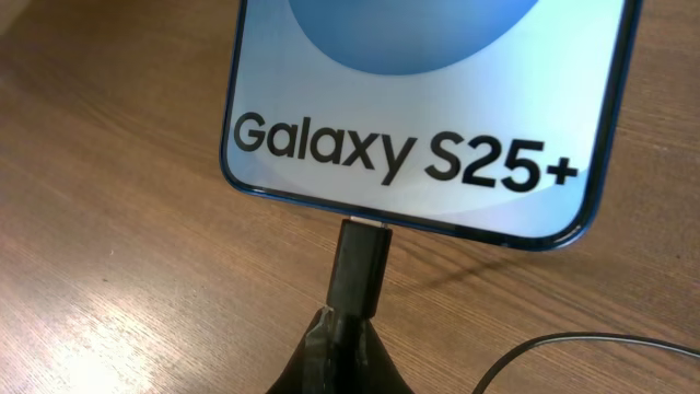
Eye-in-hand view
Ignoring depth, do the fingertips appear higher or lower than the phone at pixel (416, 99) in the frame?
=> lower
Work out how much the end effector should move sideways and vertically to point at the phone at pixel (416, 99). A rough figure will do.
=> right by 1cm / up by 6cm
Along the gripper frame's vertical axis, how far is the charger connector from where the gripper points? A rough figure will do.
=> up by 2cm
